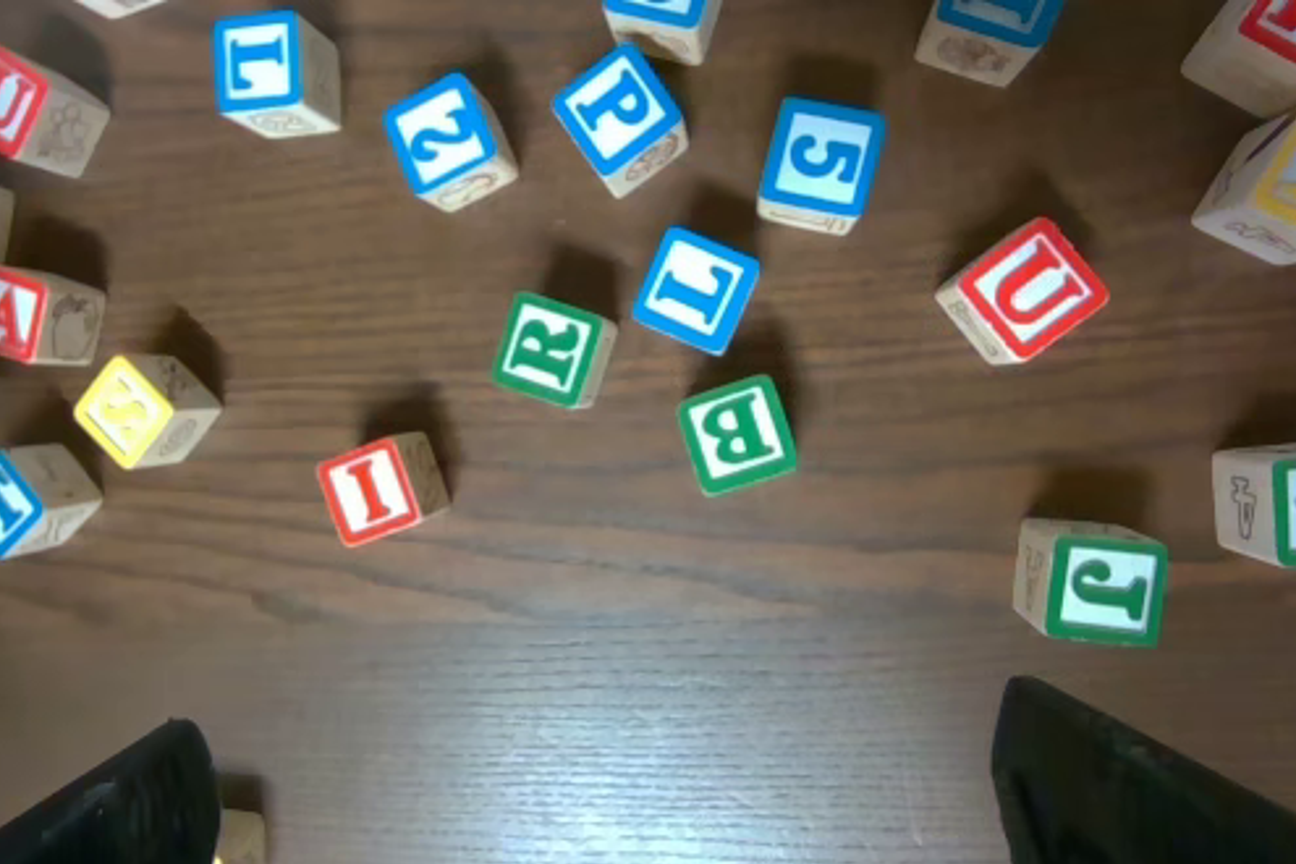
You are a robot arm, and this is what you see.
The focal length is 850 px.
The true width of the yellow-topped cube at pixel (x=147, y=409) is 4.0 centimeters.
